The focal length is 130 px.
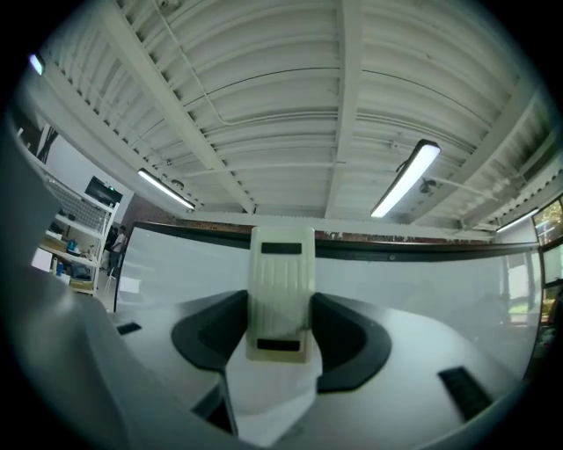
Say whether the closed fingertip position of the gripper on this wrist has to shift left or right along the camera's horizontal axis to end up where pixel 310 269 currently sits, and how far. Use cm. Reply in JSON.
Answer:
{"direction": "right", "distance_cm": 3.2}

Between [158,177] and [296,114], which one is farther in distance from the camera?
[158,177]

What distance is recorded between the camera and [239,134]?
127.4 cm

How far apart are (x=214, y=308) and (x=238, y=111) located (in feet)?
4.939

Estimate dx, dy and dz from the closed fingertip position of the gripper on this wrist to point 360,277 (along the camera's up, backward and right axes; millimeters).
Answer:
(-6, -17, 94)

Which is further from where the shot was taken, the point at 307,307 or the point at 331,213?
the point at 331,213

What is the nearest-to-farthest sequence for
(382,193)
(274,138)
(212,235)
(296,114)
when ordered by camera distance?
(212,235), (296,114), (274,138), (382,193)

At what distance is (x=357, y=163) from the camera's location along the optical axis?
1.325 meters

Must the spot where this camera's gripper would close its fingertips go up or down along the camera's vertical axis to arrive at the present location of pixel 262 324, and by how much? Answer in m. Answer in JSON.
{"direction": "down", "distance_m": 0.031}

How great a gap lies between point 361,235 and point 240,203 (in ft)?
7.376

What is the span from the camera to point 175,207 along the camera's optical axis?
2.917 m

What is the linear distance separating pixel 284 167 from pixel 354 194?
3.773 ft

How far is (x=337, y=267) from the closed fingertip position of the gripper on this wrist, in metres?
0.078

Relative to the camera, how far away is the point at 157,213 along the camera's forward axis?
3.743m

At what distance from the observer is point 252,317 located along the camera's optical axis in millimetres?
94

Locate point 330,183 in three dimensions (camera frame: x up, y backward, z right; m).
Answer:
(0.513, -1.633, 0.671)

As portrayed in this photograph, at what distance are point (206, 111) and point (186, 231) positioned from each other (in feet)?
5.012

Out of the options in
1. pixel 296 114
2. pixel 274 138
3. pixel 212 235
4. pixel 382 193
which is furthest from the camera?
pixel 382 193

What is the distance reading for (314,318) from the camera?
87mm

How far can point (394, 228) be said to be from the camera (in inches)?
78.83

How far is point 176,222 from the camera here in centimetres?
327.8

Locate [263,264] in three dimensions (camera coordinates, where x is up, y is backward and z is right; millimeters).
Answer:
(-35, -105, -13)

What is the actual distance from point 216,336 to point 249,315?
0.040 m

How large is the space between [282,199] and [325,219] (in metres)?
0.866

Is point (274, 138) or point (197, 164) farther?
point (197, 164)

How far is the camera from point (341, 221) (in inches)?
89.64

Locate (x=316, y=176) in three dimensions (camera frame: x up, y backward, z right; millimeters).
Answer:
(632, -1722, 509)
